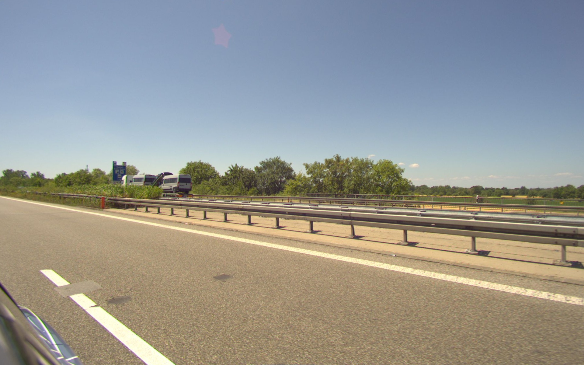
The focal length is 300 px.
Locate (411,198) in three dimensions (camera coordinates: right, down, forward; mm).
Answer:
(12397, 1659, 30426)

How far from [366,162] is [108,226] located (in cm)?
2695

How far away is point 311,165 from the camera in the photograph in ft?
131

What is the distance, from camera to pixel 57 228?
1085cm

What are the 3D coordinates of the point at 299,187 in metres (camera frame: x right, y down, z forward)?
(1.55, 0.73, 40.59)

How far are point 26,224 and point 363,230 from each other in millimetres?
13204

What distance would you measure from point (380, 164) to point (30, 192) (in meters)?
45.5

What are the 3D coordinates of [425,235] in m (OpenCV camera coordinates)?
(3.52, 1.33, 7.70)

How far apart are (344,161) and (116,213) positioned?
2438 cm

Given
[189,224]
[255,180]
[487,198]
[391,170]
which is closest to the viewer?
[189,224]

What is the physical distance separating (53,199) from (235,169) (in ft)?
86.5

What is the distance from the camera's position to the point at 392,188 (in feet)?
104

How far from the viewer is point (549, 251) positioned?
5753mm

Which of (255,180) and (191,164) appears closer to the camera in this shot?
(255,180)

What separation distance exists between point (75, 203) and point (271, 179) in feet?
88.0

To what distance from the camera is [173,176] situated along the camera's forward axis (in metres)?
41.7

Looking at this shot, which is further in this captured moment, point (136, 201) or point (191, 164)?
point (191, 164)

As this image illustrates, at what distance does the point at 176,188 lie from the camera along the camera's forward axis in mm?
39273

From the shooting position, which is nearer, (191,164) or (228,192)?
(228,192)

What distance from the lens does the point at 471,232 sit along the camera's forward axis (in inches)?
223

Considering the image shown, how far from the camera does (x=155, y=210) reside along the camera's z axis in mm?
16779

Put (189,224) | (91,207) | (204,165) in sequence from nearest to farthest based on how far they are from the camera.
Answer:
(189,224) < (91,207) < (204,165)

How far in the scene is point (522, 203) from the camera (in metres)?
21.5
